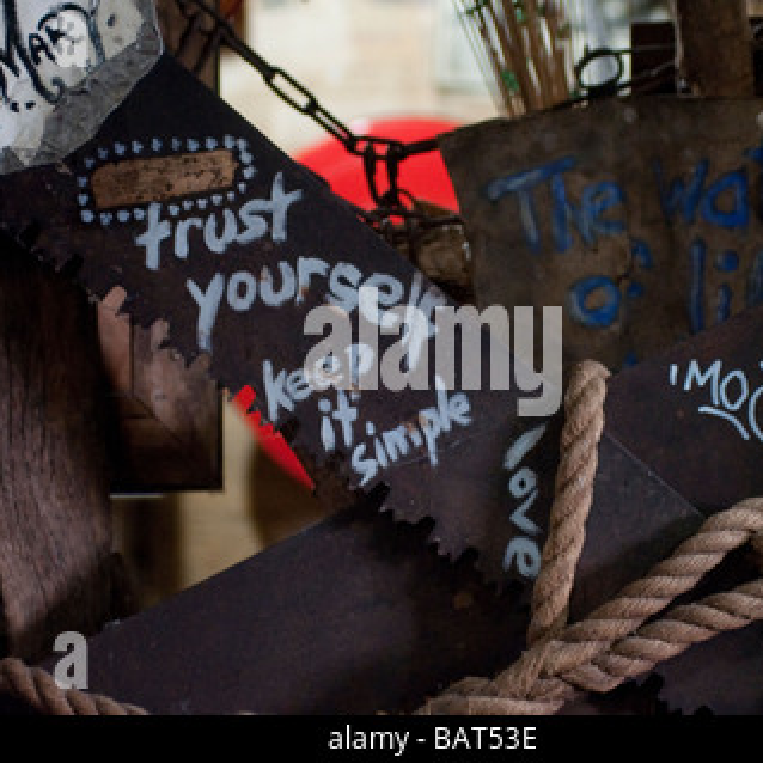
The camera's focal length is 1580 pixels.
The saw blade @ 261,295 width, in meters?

approx. 0.116 m

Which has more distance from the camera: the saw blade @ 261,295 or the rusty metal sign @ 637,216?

the rusty metal sign

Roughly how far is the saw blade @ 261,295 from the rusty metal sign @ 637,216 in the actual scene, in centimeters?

approx. 27.7 cm

